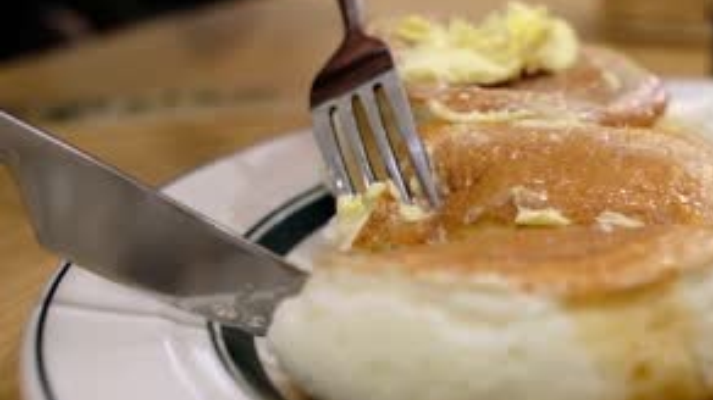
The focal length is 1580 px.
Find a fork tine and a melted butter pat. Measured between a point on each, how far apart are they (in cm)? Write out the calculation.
Fork tine: at (411, 135), depth ≈ 37.3 cm
Melted butter pat: at (487, 47), depth ≈ 41.6 cm
Gap in the image plane ≈ 3.0 cm
Depth gap = 41.6 - 37.3 = 4.3 cm
Straight-line distance = √(gap in the image plane² + depth gap²) = √(3.0² + 4.3²) = 5.2 cm
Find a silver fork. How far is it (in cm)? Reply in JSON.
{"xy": [369, 91], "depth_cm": 39.1}
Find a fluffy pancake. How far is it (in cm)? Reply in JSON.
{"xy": [550, 296], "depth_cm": 29.7}
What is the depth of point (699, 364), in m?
0.311
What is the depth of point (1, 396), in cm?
34.3
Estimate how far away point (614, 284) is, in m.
0.300
